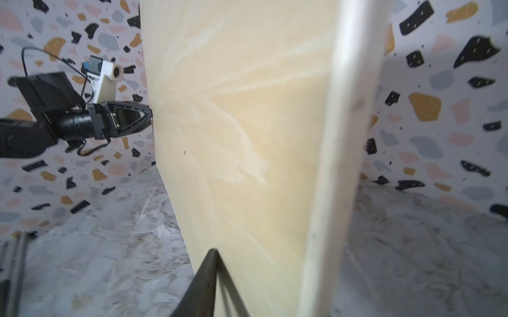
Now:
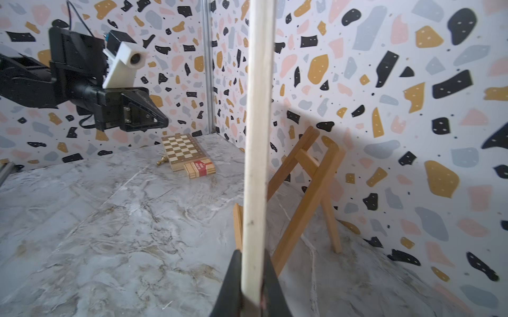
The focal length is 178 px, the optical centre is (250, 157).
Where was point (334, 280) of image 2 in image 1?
[358, 225]
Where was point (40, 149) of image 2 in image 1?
[45, 209]
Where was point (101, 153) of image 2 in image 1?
[105, 192]
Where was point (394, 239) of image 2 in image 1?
[398, 172]
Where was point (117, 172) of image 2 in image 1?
[130, 204]
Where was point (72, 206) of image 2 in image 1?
[103, 249]
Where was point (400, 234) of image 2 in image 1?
[402, 166]
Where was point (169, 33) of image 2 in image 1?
[128, 50]
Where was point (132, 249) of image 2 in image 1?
[176, 265]
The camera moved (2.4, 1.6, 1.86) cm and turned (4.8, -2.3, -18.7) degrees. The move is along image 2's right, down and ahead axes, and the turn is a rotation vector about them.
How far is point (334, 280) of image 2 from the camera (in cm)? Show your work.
Same point in image 1: (358, 225)
Lens distortion: small, but non-square pixels can throw off triangulation
Depth ≈ 33.3 cm
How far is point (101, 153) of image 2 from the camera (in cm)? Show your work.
Same point in image 1: (105, 192)
Lens distortion: small
Corrected for the turn = (105, 192) rotated by (-4.8, 2.3, 18.7) degrees = (109, 160)
Parallax in x = 109 - 101 = 8 px, too small to triangulate
Depth ≈ 74.0 cm
